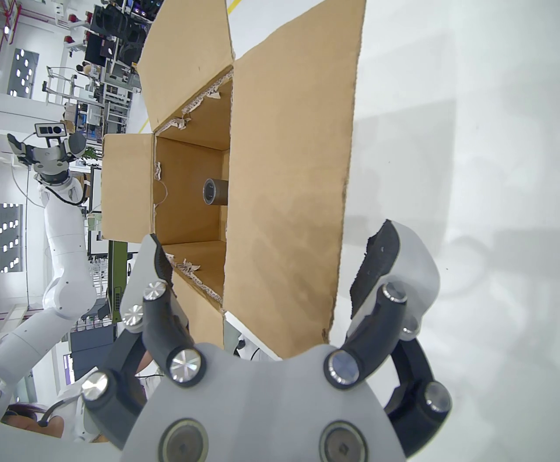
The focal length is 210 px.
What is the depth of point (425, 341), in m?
0.20
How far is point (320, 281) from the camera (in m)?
0.11
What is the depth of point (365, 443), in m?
0.04
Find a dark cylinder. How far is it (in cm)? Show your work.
Pixel: (215, 191)
Edge pixels: (215, 179), (215, 205)
Span in the image = 205 - 179 = 26 px
Actual span ≈ 4.8 cm
Distance from the camera = focal length · actual span / span in the image = 210 · 4.8 / 26 = 38.8 cm
